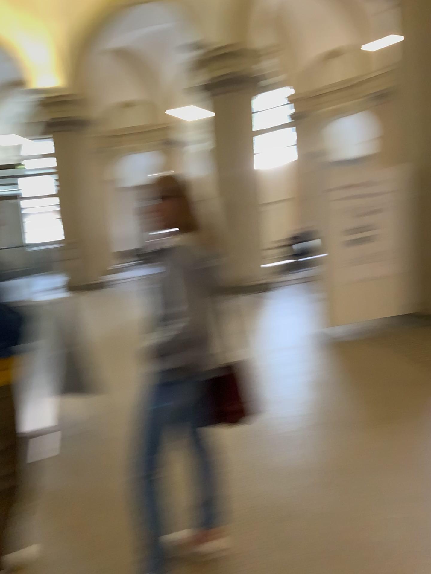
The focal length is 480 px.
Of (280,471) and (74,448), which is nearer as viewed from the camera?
(280,471)

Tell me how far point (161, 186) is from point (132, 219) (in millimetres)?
179

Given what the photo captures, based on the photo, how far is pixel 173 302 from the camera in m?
1.71

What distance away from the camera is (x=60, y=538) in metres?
2.31

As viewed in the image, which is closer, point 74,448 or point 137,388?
point 137,388

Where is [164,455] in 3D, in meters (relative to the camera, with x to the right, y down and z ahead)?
(-0.33, 1.07, 3.03)

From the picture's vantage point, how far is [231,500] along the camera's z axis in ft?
8.27

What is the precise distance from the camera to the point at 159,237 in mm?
1805

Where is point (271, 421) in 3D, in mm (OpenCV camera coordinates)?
(400, 988, 3482)

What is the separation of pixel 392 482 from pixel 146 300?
1.77m

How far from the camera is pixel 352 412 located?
11.5 feet

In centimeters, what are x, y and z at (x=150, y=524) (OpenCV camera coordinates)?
(-26, 93, 186)

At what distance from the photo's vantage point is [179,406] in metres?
1.95

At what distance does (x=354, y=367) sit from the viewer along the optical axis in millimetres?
4484

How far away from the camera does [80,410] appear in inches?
156

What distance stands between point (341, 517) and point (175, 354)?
1.25 metres

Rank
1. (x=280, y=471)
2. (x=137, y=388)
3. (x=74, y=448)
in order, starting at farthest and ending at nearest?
(x=74, y=448) > (x=280, y=471) > (x=137, y=388)

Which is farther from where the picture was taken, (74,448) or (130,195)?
(74,448)

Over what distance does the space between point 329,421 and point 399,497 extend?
97 cm

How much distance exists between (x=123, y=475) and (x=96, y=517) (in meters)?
0.71

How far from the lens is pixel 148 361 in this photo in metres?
1.78

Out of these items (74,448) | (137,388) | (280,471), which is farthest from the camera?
(74,448)

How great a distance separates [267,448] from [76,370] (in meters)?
1.94
